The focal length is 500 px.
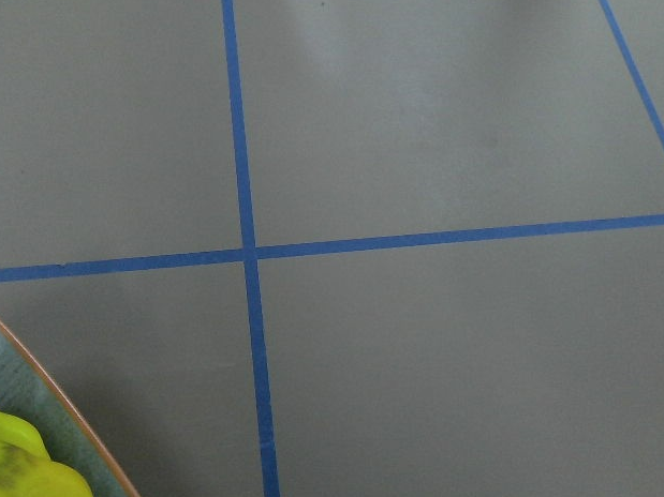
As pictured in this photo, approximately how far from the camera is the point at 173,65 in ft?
1.42

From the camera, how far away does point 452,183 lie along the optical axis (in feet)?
1.40

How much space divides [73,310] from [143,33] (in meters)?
0.25

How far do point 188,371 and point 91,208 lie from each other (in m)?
0.15

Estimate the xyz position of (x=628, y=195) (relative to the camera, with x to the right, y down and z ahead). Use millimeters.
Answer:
(266, -48, 448)

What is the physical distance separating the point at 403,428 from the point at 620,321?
202 mm

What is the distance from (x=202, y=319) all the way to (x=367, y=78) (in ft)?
0.85

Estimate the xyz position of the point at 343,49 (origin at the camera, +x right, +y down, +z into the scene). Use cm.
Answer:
(1.1, -18.4, 46.3)

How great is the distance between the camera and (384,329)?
1.229 ft

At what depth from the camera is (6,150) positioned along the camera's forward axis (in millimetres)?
385

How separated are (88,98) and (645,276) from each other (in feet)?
1.60

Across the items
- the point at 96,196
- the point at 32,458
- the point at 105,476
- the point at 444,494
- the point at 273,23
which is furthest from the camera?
the point at 273,23

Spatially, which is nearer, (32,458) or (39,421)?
(32,458)

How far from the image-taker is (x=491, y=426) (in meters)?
0.36

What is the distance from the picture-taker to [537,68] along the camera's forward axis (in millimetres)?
487

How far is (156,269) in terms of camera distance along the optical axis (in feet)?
1.21

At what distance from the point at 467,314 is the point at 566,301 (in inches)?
3.41

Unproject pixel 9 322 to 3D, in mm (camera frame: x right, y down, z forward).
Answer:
(-223, 51, 341)

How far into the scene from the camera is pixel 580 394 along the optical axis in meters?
0.38

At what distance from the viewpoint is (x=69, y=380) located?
0.33 metres

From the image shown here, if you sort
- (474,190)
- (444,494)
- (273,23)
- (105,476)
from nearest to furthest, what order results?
(105,476) → (444,494) → (474,190) → (273,23)

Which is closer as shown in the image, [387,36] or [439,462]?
[439,462]
